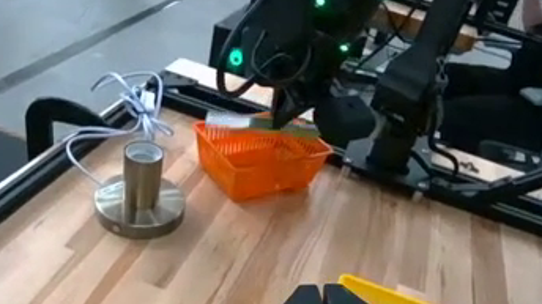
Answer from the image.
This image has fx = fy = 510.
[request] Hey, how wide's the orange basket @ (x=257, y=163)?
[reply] 8.2 cm
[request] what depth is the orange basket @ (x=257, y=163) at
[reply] 64.4 cm
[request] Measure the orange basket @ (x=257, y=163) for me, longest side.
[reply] 15.7 cm
